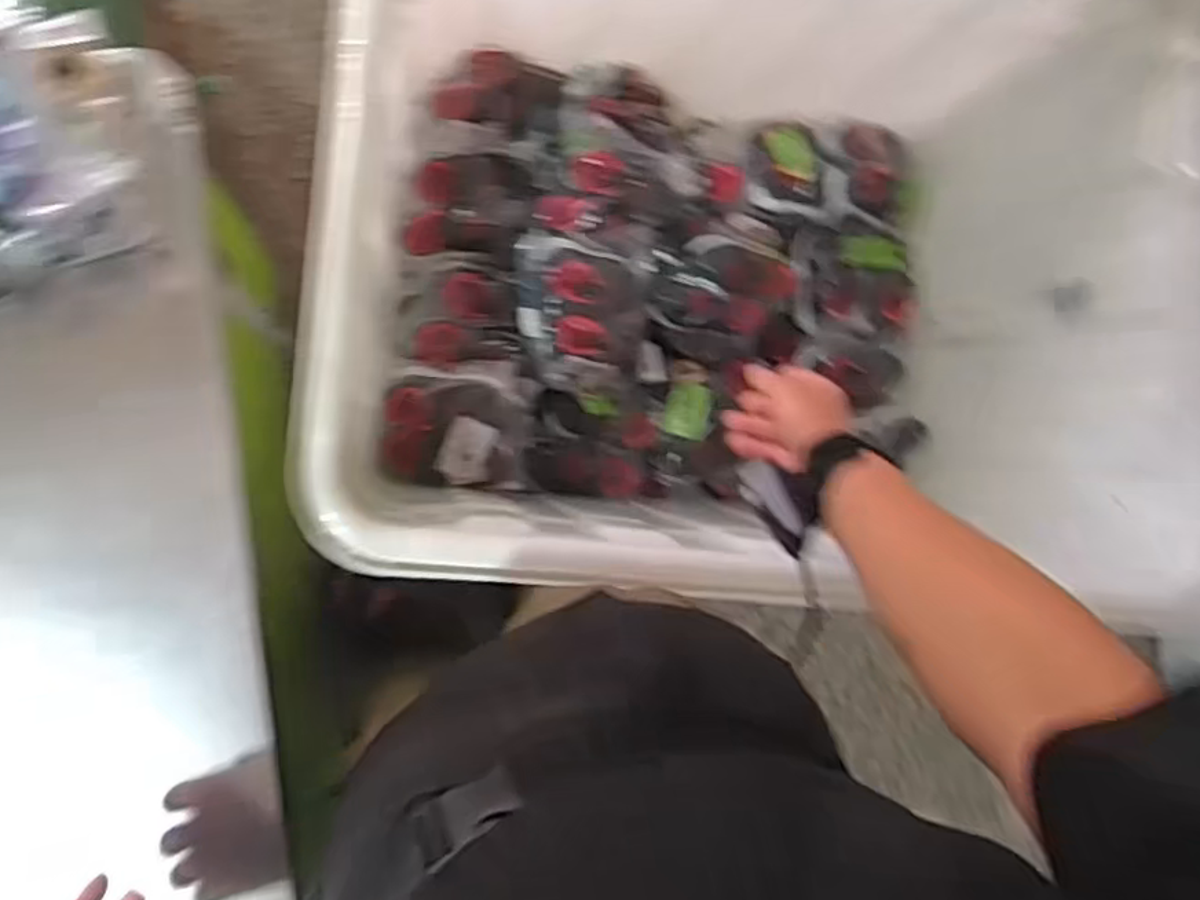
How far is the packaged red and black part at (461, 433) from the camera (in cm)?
101.9
